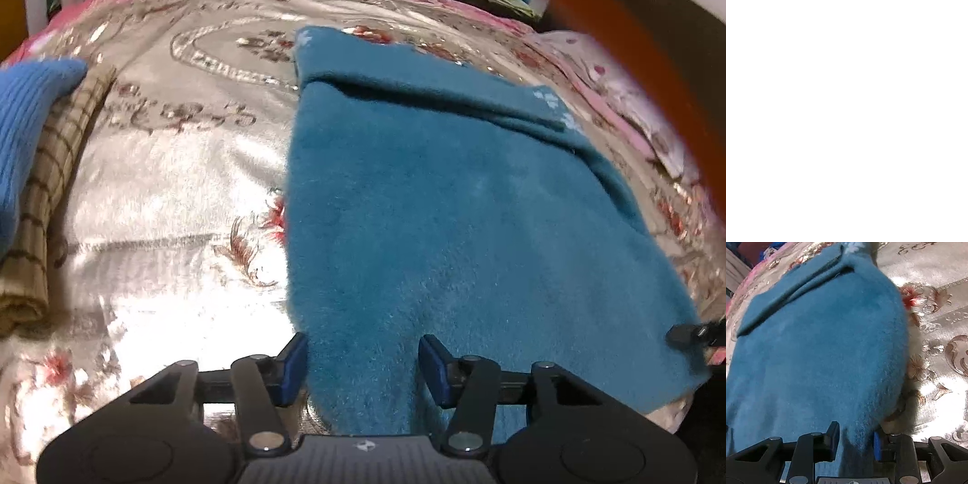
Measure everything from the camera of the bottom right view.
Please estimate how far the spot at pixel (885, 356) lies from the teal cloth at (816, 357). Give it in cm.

It's about 11.4 centimetres.

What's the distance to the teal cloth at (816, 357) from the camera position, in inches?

Close to 9.6 inches.

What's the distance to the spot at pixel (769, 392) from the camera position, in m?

Maybe 0.271 metres.

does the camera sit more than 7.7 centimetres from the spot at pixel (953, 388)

Yes

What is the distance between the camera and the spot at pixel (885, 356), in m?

The spot at pixel (885, 356) sits about 0.157 metres away.

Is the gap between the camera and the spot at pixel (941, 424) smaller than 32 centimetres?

Yes

